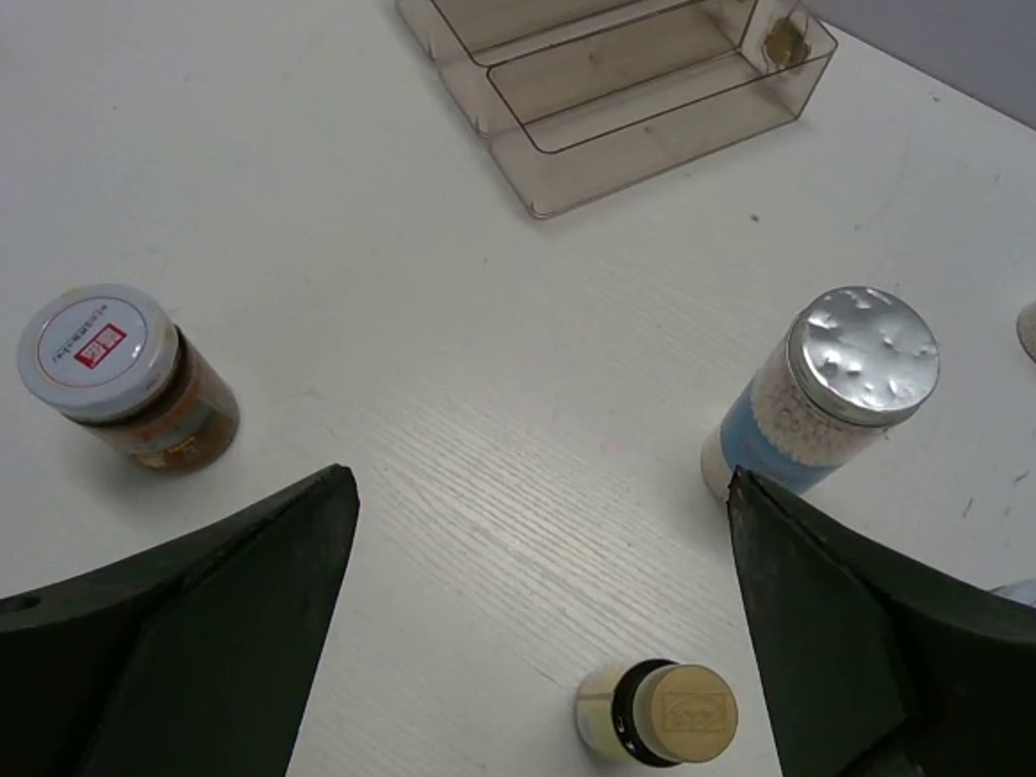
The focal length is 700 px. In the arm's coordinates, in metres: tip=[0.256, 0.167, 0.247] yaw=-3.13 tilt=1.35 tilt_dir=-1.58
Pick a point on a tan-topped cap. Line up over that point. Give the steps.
Tan-topped cap: at (660, 713)
Going straight down, the gripper lands at: (520, 640)
Offset right in the picture ≈ 0.042 m
Offset up in the picture ≈ -0.040 m
Picture right, in the arm's axes = (cos(yaw), sin(yaw)) = (cos(-3.13), sin(-3.13)) = (-1.000, -0.012)
Picture up, in the arm's axes = (-sin(yaw), cos(yaw)) = (0.012, -1.000)
Move = offset right · picture right + offset up · picture up = 0.042 · (-1.000, -0.012) + (-0.040) · (0.012, -1.000) = (-0.042, 0.039) m
New position = tip + move = (0.256, 0.167) + (-0.042, 0.039) = (0.214, 0.206) m
Length of the move = √((-0.042)² + 0.039²) = 0.057 m
Lined up already (within 0.02 m)? 0.057 ≥ 0.02, so no
